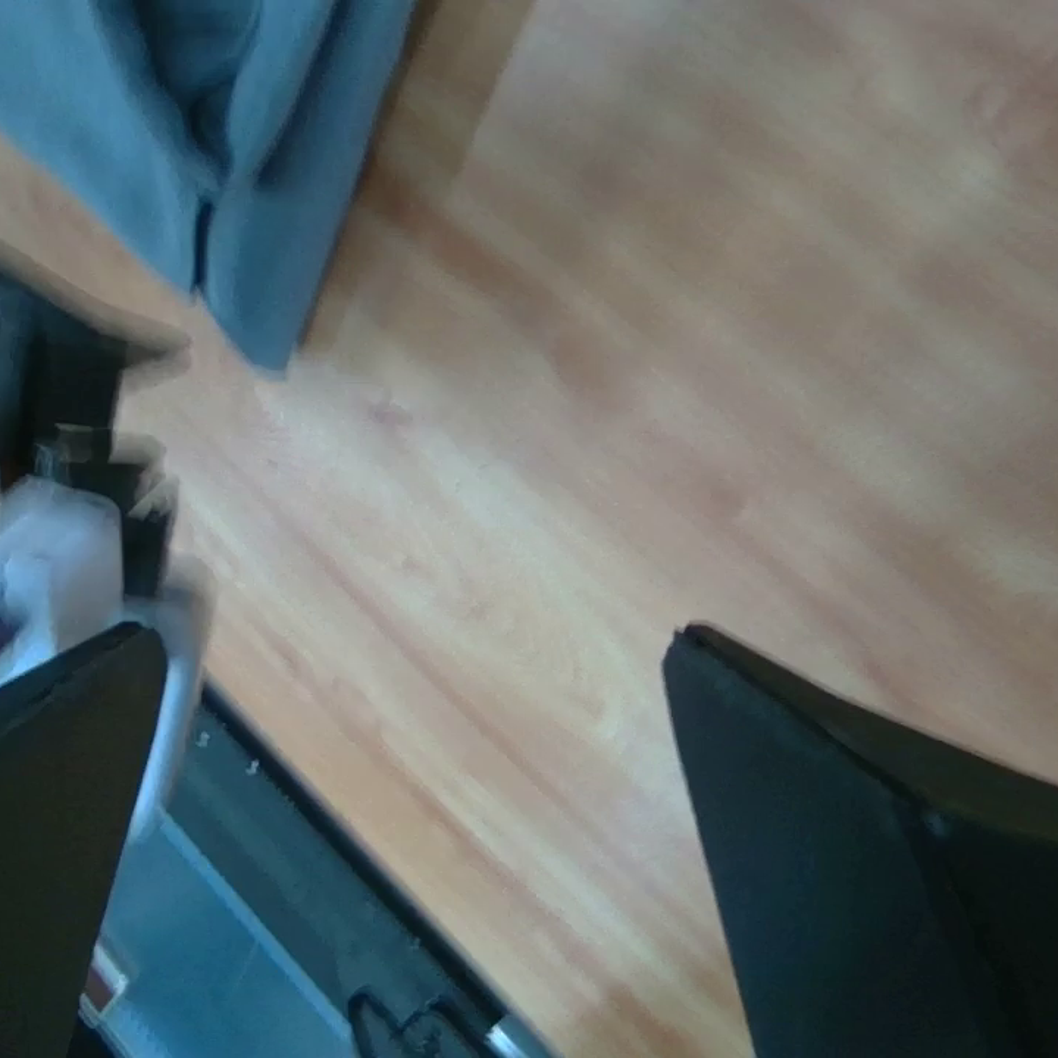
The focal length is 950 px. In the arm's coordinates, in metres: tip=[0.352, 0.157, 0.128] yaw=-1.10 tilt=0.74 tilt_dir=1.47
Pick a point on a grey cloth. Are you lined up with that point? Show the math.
Grey cloth: pixel (193, 105)
Where the gripper would land if lowered vertically: (703, 408)
Error right in the image ~ -0.155 m
Error up in the image ~ 0.063 m
Image right, in the arm's axes = (cos(yaw), sin(yaw)) = (cos(-1.10), sin(-1.10)) = (0.454, -0.891)
Image up, in the arm's axes = (-sin(yaw), cos(yaw)) = (0.891, 0.454)
Move = error right * image right + error up * image up = -0.155 * (0.454, -0.891) + 0.063 * (0.891, 0.454) = (-0.014, 0.167) m
New position = tip + move = (0.352, 0.157) + (-0.014, 0.167) = (0.338, 0.324) m
Distance to move = sqrt((-0.014)**2 + 0.167**2) = 0.168 m
Lined up (within 0.02 m)? 0.168 >= 0.02, so no
